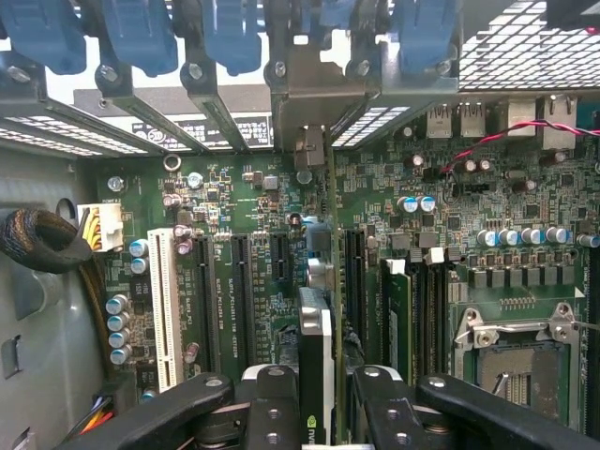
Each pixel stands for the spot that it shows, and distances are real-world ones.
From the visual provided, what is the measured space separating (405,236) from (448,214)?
0.093 ft

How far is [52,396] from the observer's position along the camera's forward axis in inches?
6.36

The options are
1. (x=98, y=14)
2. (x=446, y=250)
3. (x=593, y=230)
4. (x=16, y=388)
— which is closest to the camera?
(x=98, y=14)

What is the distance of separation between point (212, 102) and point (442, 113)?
0.132 m

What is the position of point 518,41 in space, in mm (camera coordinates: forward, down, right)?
(111, -57, 67)

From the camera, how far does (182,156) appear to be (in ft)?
0.644

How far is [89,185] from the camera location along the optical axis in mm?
193

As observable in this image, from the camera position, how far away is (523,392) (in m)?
0.215

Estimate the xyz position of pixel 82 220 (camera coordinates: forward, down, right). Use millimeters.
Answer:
(168, -4, -99)

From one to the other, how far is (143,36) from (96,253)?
14.5 cm

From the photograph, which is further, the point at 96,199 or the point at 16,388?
the point at 96,199

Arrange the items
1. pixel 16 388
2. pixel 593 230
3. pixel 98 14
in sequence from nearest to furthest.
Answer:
pixel 98 14 → pixel 16 388 → pixel 593 230

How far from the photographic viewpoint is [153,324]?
20.2 cm

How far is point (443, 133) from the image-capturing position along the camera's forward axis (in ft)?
0.614

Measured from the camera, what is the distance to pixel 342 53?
8.9 centimetres

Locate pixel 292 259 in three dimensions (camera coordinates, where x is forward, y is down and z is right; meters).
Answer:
(0.203, 0.016, -0.003)

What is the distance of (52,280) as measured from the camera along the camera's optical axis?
15.7 cm

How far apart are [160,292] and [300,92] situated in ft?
0.458

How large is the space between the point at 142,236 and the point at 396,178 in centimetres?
14.1

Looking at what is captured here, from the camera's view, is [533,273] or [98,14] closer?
[98,14]

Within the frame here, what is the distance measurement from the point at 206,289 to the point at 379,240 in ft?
0.321

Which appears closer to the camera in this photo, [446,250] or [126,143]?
[126,143]

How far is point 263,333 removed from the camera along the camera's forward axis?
0.205m
